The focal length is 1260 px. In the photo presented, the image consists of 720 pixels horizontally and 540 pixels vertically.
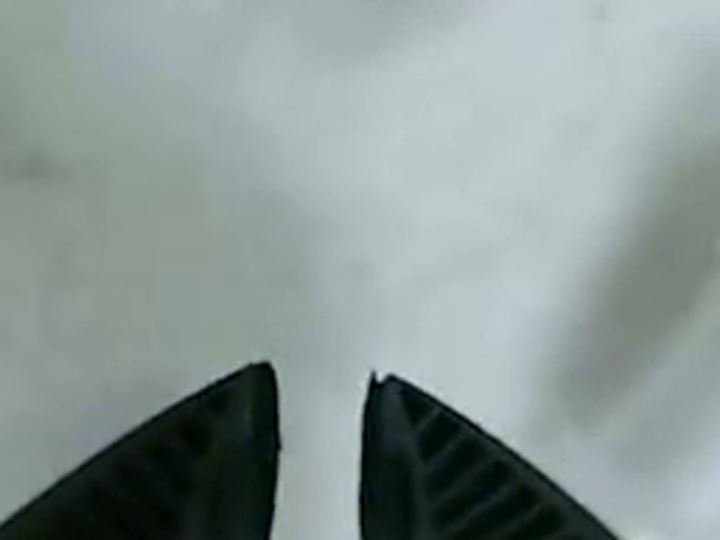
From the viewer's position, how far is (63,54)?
13.1cm

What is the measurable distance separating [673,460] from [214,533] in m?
0.05

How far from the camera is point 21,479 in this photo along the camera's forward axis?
141 mm

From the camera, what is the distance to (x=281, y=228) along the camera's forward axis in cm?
13.8

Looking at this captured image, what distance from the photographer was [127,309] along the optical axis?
0.453 ft

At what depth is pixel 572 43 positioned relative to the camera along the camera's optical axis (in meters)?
0.14

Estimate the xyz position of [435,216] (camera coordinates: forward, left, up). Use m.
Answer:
(0.139, -0.008, 0.006)

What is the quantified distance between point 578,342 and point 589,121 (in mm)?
25

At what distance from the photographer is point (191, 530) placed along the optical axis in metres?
0.11

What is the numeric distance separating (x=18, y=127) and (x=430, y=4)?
0.04m

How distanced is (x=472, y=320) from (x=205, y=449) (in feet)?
0.12

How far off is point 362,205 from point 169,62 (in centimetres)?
2.6

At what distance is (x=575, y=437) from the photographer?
0.483 feet

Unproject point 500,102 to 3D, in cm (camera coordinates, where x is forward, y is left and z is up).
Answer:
(13.7, -1.5, 1.8)

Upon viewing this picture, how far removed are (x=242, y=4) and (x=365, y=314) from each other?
0.04 m

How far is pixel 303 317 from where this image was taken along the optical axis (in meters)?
0.14

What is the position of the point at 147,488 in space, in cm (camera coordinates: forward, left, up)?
(11.4, 1.9, -2.0)

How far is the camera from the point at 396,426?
0.12 m
